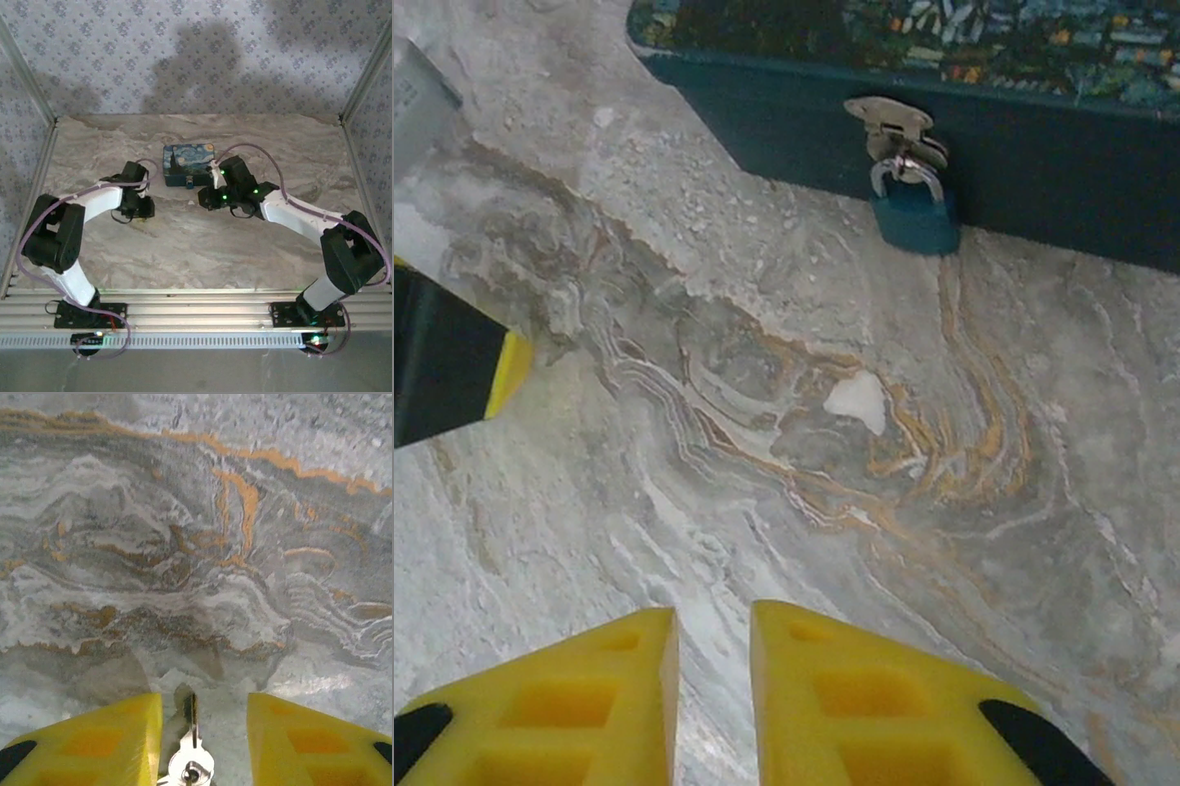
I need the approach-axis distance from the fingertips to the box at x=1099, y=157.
Along where the gripper points, the separation between its tips and the box at x=1099, y=157 is 7.7cm.
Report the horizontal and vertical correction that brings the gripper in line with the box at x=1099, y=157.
Getting the TCP in line with the box at x=1099, y=157 takes 8.5cm to the right and 5.9cm up.
